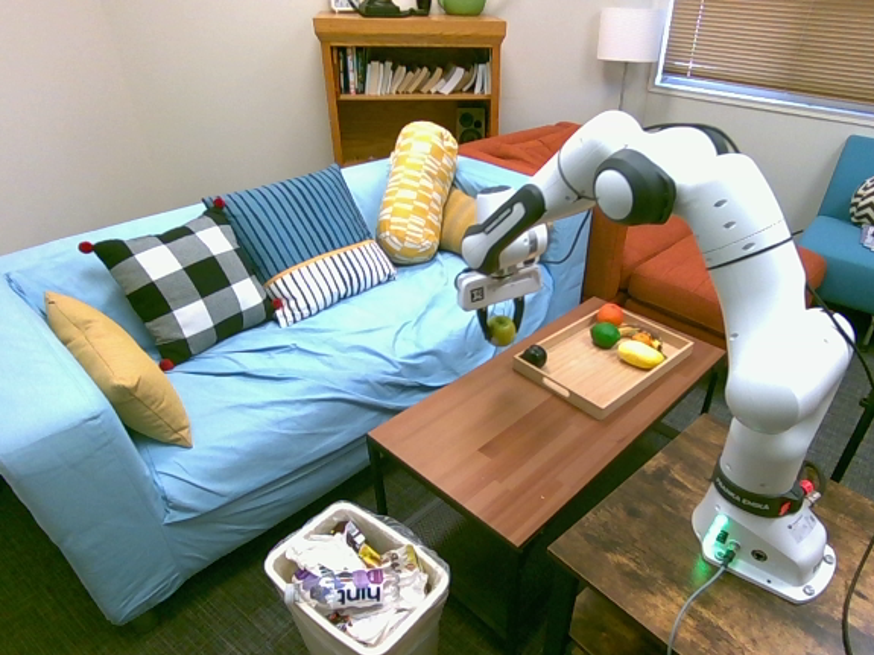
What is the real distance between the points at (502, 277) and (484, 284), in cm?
4.3
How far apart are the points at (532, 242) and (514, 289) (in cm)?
19.4
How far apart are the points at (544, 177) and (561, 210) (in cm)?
6.0
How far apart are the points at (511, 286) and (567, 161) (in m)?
0.41
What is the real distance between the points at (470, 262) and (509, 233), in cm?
12.6
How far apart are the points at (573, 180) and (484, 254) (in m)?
0.24
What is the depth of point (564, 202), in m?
0.99
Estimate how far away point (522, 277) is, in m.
1.34
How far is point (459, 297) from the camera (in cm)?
131.3
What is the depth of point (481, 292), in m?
1.31
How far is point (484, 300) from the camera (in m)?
1.33
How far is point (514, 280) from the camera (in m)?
1.34
